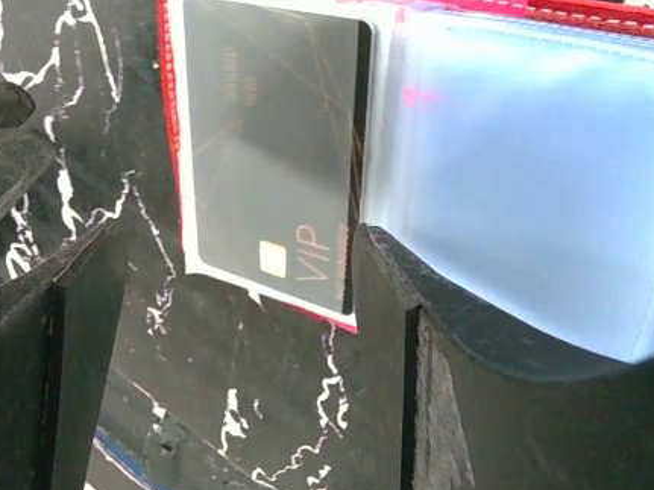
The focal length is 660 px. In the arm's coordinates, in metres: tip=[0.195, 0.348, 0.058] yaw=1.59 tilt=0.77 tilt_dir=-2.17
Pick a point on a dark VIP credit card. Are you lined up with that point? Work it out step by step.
Dark VIP credit card: pixel (275, 61)
Spot straight below the gripper: (316, 186)
Gap right in the image ≈ -0.012 m
Gap up in the image ≈ 0.032 m
Image right, in the arm's axes = (cos(yaw), sin(yaw)) = (cos(1.59), sin(1.59)) = (-0.019, 1.000)
Image up, in the arm's axes = (-sin(yaw), cos(yaw)) = (-1.000, -0.019)
Move = gap right · image right + gap up · image up = -0.012 · (-0.019, 1.000) + 0.032 · (-1.000, -0.019) = (-0.032, -0.013) m
Target = tip + move = (0.195, 0.348) + (-0.032, -0.013) = (0.163, 0.335) m
Distance to move = √((-0.032)² + (-0.013)²) = 0.035 m
Lined up (within 0.02 m)? 0.035 ≥ 0.02, so no
